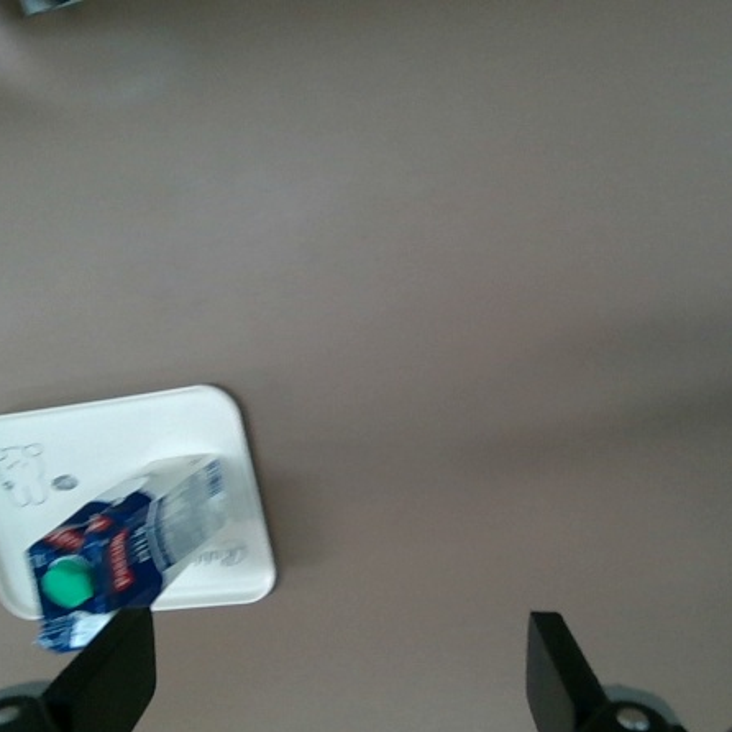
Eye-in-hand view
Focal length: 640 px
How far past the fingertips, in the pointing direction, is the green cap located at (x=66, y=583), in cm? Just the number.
24.9
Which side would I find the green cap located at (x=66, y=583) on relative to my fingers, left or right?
left
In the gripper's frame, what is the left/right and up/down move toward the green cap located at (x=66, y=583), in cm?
left by 20.2 and down by 9.4
